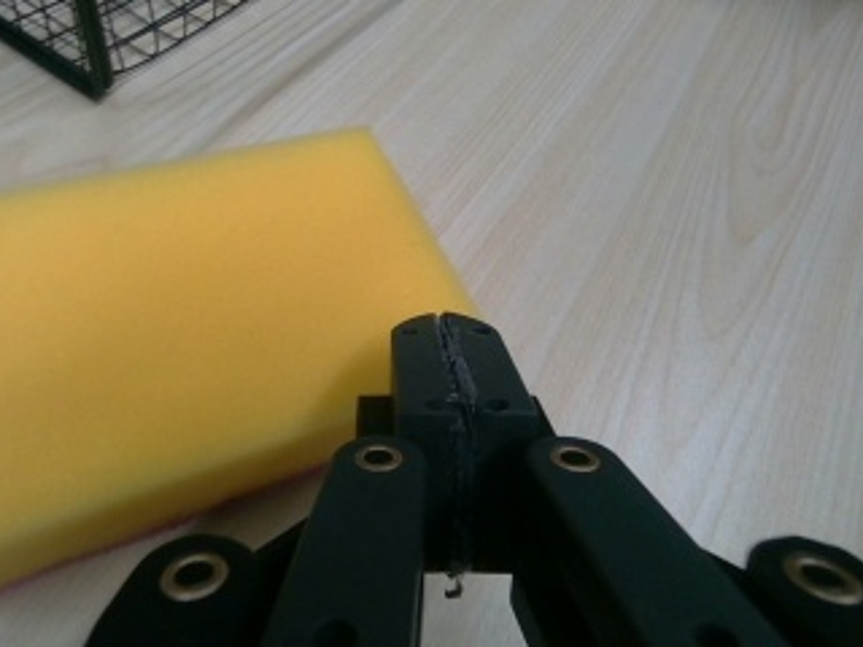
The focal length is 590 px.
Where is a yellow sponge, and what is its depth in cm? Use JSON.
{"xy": [117, 330], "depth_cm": 11.0}
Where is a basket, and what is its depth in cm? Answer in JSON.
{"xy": [93, 39], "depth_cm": 15.7}
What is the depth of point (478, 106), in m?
0.201
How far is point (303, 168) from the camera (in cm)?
13.7
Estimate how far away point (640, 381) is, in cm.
15.6
